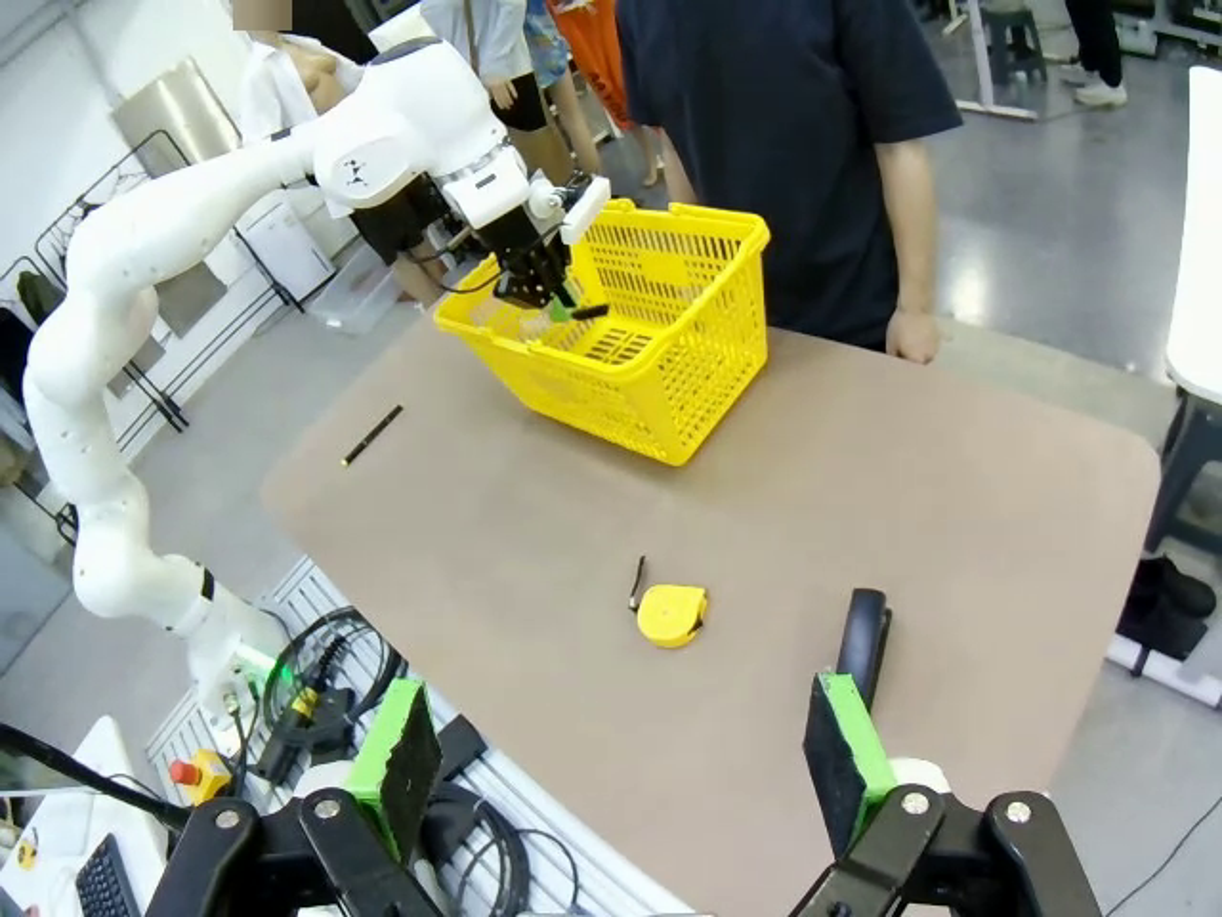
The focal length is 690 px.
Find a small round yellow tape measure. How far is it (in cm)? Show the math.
Location: (669, 616)
Opposite edges: (636, 616), (703, 616)
Size in pixels = 703 - 636 = 67 px
True size ~ 6.4 cm
Distance from the camera = focal length * true size / size in pixels = 690 * 6.4 / 67 = 65.9 cm
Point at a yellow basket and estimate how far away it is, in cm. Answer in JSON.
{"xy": [642, 377], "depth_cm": 62.6}
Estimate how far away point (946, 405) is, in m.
0.681
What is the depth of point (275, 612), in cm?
110.7
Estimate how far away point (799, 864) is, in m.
0.466
